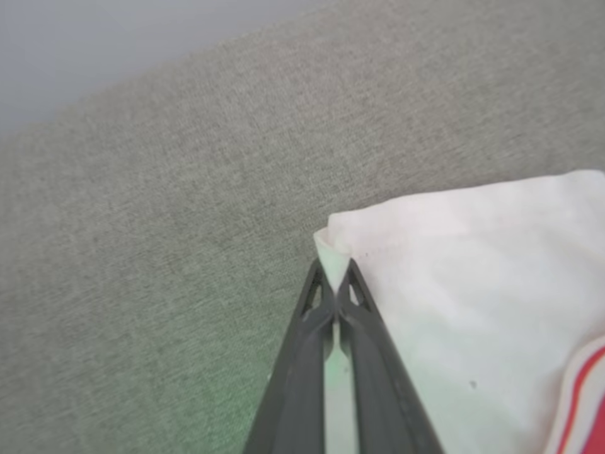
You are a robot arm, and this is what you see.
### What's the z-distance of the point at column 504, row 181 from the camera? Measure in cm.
12.7

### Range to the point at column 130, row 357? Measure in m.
0.128

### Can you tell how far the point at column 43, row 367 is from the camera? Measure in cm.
13.2

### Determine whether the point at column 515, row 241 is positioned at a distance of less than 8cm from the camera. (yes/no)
no

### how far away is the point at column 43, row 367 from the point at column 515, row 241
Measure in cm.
19.5

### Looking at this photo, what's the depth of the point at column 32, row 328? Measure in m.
0.135

